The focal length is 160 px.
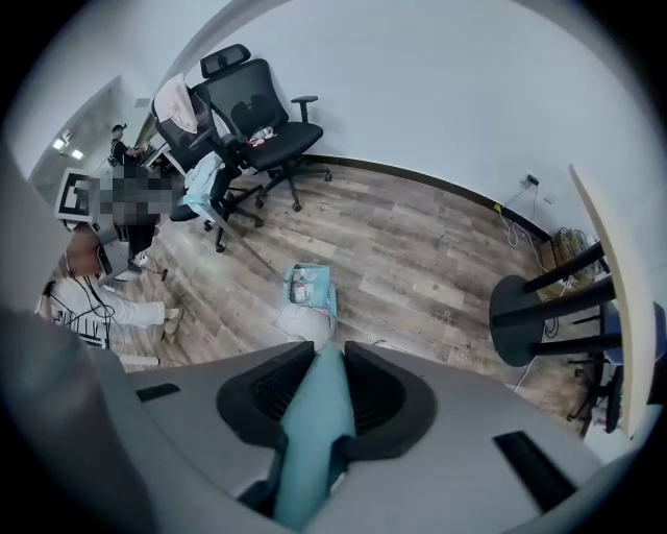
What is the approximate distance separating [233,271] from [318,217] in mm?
727

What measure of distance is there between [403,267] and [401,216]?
1.239 feet

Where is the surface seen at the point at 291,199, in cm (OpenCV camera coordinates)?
(-34.5, -54.2, 121.3)

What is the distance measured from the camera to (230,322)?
34.45 inches

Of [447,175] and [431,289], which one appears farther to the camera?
[447,175]

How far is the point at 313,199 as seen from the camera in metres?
1.17

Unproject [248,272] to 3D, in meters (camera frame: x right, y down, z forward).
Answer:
(-0.580, 0.051, 0.997)

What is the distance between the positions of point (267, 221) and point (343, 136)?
0.92 metres

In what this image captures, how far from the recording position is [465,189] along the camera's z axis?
3.005ft

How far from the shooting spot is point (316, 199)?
3.830 ft

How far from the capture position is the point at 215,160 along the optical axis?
74.1cm

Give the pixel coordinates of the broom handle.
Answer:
[313,439]

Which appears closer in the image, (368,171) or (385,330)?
(385,330)

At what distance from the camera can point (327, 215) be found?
108.6 cm

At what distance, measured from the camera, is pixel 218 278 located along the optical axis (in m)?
1.02

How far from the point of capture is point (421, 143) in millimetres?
818

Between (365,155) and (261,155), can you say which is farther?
(365,155)

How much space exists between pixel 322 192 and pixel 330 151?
0.43 metres
